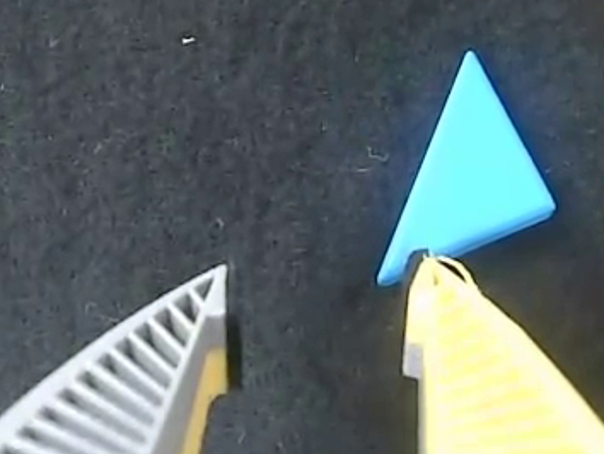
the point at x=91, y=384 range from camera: 10 cm.
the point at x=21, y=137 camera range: 17 cm.
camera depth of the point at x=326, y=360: 15 cm.
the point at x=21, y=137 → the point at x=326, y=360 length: 8 cm.
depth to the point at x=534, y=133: 15 cm.
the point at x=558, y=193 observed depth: 14 cm.
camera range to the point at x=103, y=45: 17 cm.
